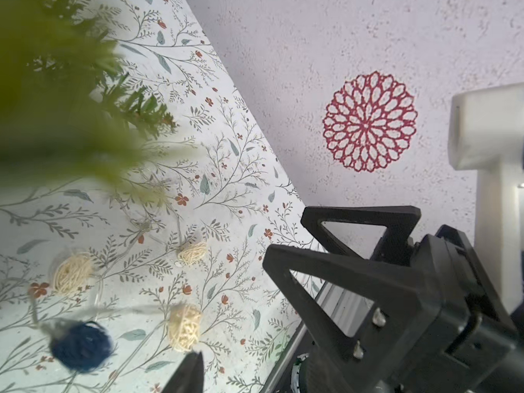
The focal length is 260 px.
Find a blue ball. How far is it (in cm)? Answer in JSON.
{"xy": [83, 349], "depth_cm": 23.7}
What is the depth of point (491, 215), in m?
0.114
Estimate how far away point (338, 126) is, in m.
0.539
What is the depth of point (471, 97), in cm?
10.3
